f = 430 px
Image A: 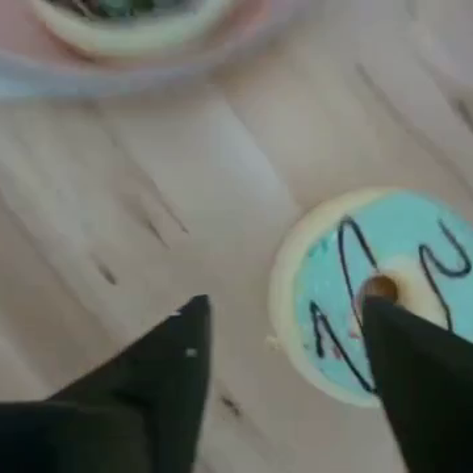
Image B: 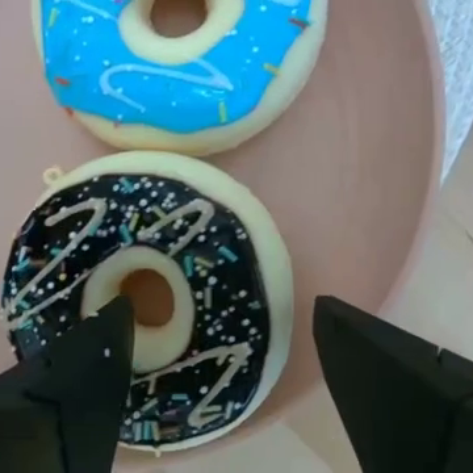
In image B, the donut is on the left.
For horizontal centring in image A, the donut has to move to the left.
